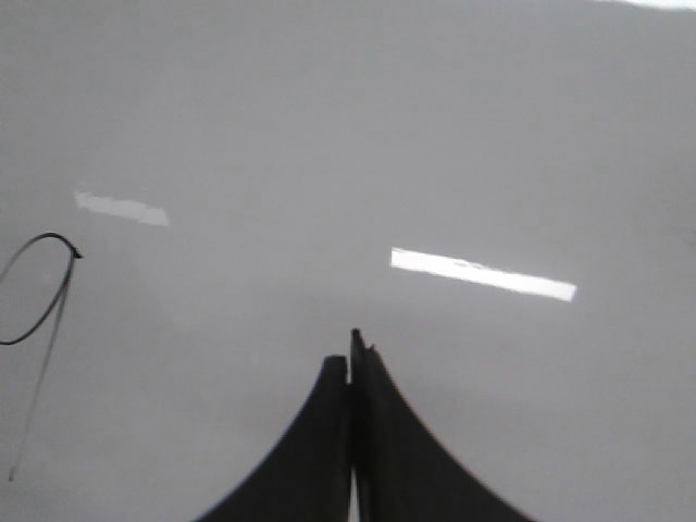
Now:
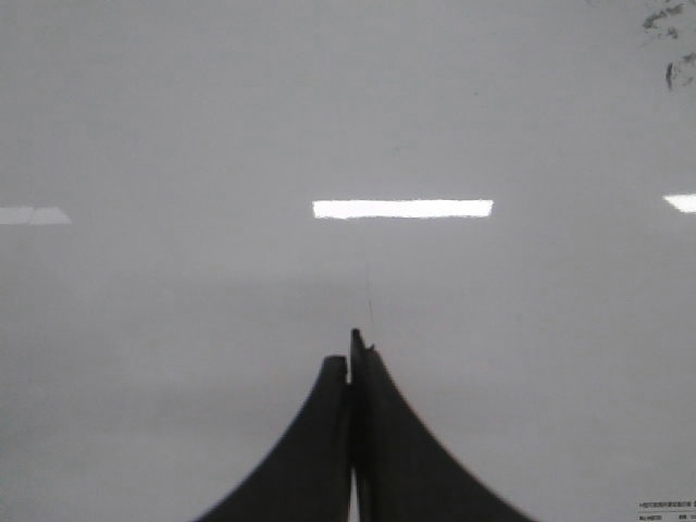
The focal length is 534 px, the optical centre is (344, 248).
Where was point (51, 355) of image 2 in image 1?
[169, 461]
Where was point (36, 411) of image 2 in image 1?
[145, 507]
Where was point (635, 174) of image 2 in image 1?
out of view
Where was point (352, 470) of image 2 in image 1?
on the gripper
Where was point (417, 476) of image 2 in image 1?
on the gripper
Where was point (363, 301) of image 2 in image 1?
hidden
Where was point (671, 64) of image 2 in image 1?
out of view
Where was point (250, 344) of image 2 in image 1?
hidden
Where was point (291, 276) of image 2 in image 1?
hidden
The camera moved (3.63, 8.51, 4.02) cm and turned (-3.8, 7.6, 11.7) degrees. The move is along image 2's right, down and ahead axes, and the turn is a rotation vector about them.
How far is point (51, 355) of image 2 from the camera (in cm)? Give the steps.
Match in image 1: (169, 461)
Lens distortion: small
With the camera's turn undone = (169, 461) rotated by (3.8, -7.6, -11.7) degrees = (138, 469)
Parallax in y = 469 - 355 = 114 px
Pixels from centre = 469 - 248 = 221 px
Depth = (focal length · move down - pixels from centre · move ahead) / parallax = (534 · 8.51 - 221 · 4.02) / 114 = (4544.34 - 888.42) / 114 = 3655.92 / 114 = 32.1 cm
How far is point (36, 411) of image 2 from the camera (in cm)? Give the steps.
Match in image 1: (145, 507)
Lens distortion: small
With the camera's turn undone = (145, 507) rotated by (3.8, -7.6, -11.7) degrees = (124, 519)
Parallax in y = 519 - 411 = 108 px
Pixels from centre = 519 - 248 = 271 px
Depth = (focal length · move down - pixels from centre · move ahead) / parallax = (534 · 8.51 - 271 · 4.02) / 108 = (4544.34 - 1089.42) / 108 = 3454.92 / 108 = 32.0 cm
